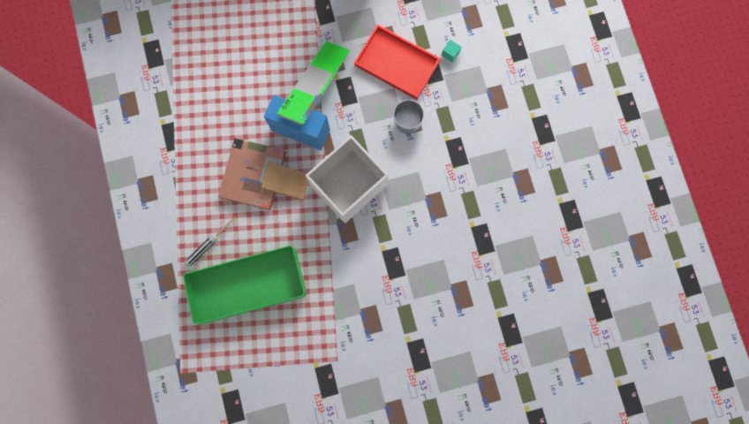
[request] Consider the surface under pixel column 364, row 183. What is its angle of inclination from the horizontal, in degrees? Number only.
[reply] 0
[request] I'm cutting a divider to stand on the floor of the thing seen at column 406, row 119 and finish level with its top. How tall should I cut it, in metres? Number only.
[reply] 0.033
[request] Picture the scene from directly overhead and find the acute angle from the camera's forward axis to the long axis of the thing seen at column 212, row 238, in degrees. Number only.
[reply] 45
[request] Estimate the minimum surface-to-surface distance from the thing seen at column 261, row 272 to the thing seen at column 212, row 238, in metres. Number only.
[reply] 0.013
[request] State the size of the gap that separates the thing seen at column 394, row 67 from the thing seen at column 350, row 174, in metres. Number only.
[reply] 0.126
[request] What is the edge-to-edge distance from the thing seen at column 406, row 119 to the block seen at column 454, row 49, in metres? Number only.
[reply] 0.105
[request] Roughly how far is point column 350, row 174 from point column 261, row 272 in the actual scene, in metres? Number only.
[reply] 0.215
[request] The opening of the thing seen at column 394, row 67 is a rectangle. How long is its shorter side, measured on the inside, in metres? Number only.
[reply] 0.073
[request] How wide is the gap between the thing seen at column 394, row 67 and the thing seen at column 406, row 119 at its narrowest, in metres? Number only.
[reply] 0.018
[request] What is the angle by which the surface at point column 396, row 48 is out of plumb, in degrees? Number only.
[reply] 90
